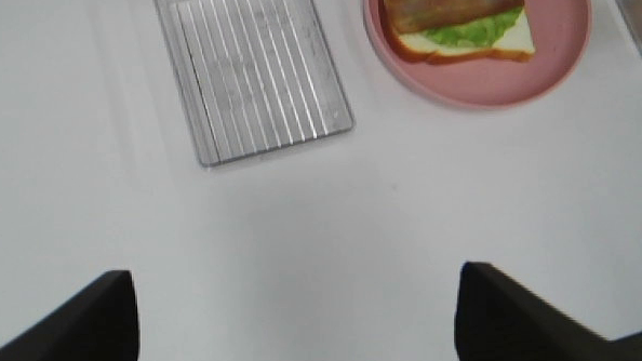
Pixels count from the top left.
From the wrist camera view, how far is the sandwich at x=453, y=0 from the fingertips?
43.1 cm
